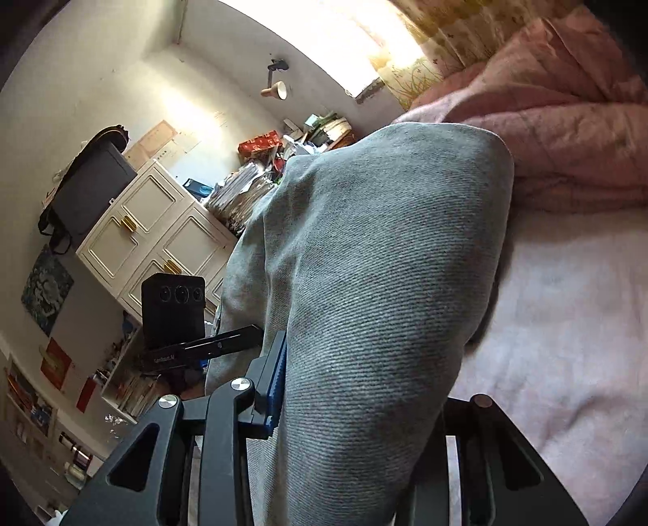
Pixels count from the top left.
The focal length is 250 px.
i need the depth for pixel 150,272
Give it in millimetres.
Approx. 990 mm
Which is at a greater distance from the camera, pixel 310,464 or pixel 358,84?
Pixel 358,84
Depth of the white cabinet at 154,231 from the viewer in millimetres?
Approx. 994 mm
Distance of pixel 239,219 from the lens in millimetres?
Approx. 1102 mm
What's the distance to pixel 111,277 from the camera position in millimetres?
Approx. 878 mm
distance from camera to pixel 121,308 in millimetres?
Approx. 1046 mm
